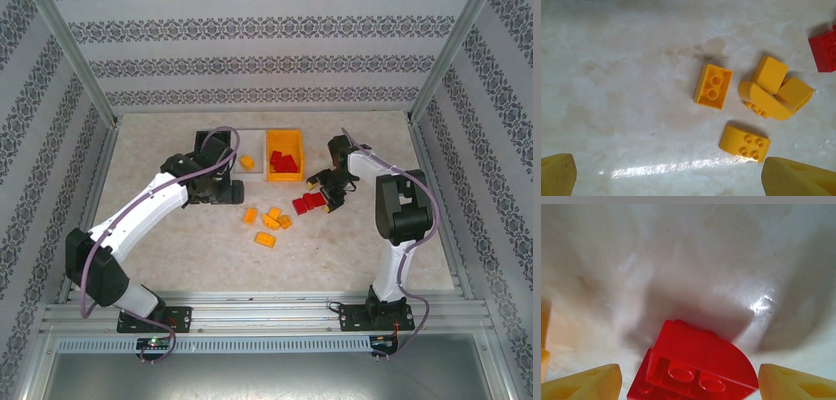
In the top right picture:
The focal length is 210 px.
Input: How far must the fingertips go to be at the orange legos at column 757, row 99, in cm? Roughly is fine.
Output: 18 centimetres away.
